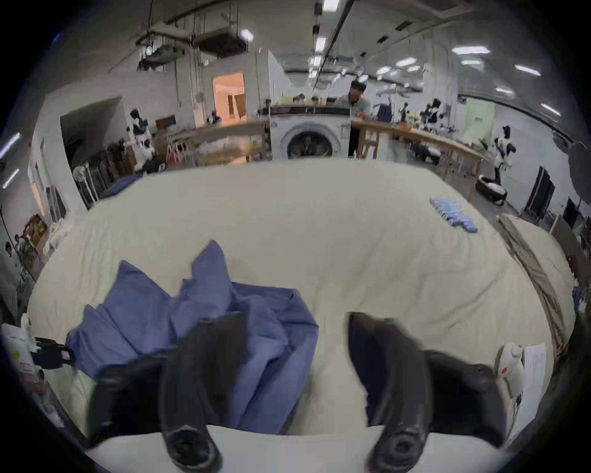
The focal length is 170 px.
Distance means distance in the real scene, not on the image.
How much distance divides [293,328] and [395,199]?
1.518 ft

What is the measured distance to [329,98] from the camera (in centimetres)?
581.0

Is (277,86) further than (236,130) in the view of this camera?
Yes

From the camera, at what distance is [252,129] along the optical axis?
4.052 feet

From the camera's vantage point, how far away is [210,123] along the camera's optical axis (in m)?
2.633

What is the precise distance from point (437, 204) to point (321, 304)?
1.684ft

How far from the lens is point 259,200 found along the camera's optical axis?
0.469m

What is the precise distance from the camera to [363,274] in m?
0.276

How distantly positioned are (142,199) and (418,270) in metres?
0.940

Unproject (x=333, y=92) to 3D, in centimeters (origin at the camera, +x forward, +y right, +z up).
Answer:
(561.1, 158.0, 604.1)

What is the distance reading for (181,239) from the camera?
0.357 meters

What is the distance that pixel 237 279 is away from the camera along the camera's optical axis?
0.278 meters

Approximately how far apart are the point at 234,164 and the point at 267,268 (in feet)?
2.173

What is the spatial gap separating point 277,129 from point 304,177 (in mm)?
784

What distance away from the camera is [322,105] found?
991mm

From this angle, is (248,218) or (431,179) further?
(431,179)

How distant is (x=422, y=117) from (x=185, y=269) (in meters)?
5.603

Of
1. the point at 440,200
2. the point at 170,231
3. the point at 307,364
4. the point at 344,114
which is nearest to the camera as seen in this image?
the point at 307,364

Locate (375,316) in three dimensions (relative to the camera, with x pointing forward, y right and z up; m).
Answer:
(0.219, 0.116, -0.115)

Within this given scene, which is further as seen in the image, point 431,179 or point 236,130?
point 236,130

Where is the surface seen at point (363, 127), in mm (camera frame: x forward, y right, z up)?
(1092, 508, 817)

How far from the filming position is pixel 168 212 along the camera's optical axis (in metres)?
0.454

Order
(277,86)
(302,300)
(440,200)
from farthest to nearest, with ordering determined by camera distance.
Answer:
(277,86), (440,200), (302,300)
